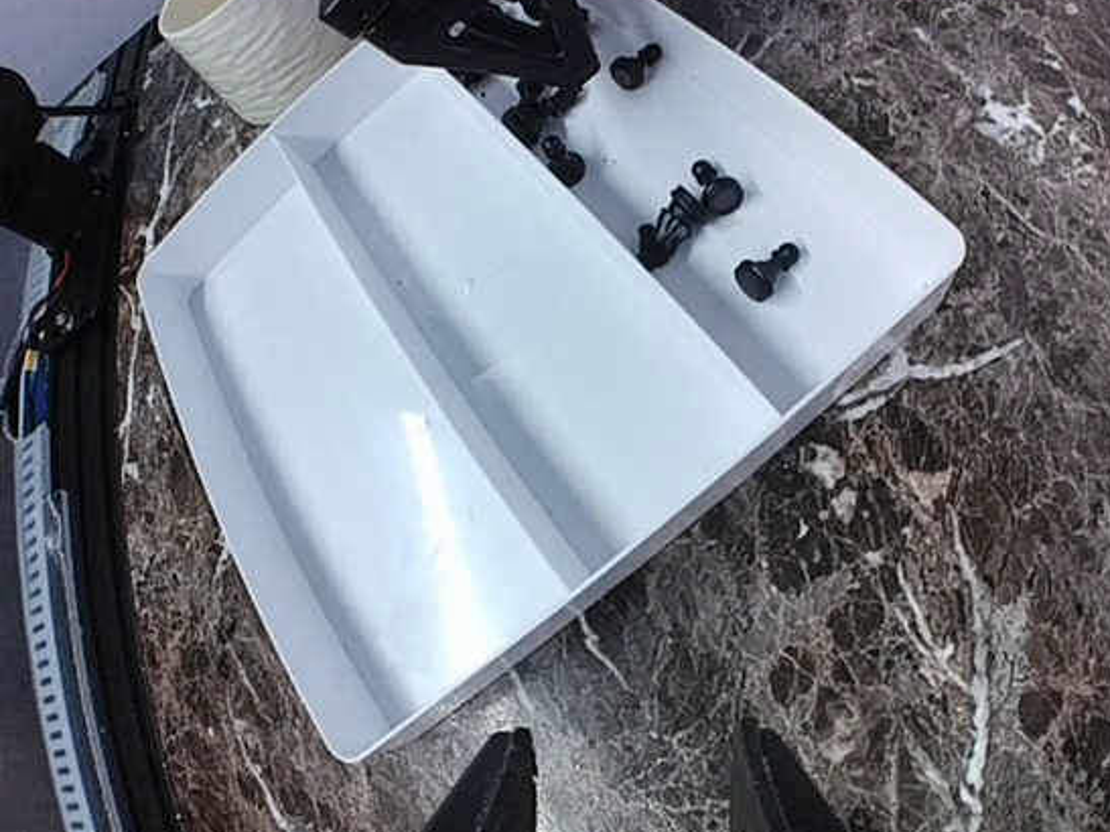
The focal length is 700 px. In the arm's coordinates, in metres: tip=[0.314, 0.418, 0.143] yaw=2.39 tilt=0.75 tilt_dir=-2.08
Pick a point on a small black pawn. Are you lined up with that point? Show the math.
Small black pawn: at (755, 276)
Going straight down, the gripper lands at: (722, 675)
Offset right in the picture ≈ 0.019 m
Offset up in the picture ≈ 0.130 m
Picture right, in the arm's axes = (cos(yaw), sin(yaw)) = (cos(2.39), sin(2.39)) = (-0.731, 0.683)
Picture up, in the arm's axes = (-sin(yaw), cos(yaw)) = (-0.683, -0.731)
Move = offset right * picture right + offset up * picture up = 0.019 * (-0.731, 0.683) + 0.130 * (-0.683, -0.731) = (-0.103, -0.082) m
Goal = tip + move = (0.314, 0.418) + (-0.103, -0.082) = (0.211, 0.336) m
Length of the move = sqrt((-0.103)^2 + (-0.082)^2) = 0.132 m
Lined up (within 0.02 m)? 0.132 >= 0.02, so no
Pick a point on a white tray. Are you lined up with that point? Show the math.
White tray: at (453, 412)
Going straight down, the gripper lands at: (722, 675)
Offset right in the picture ≈ -0.093 m
Offset up in the picture ≈ 0.092 m
Picture right, in the arm's axes = (cos(yaw), sin(yaw)) = (cos(2.39), sin(2.39)) = (-0.731, 0.683)
Picture up, in the arm's axes = (-sin(yaw), cos(yaw)) = (-0.683, -0.731)
Move = offset right * picture right + offset up * picture up = -0.093 * (-0.731, 0.683) + 0.092 * (-0.683, -0.731) = (0.005, -0.131) m
Goal = tip + move = (0.314, 0.418) + (0.005, -0.131) = (0.319, 0.287) m
Length of the move = sqrt(0.005^2 + (-0.131)^2) = 0.131 m
Lined up (within 0.02 m)? 0.131 >= 0.02, so no
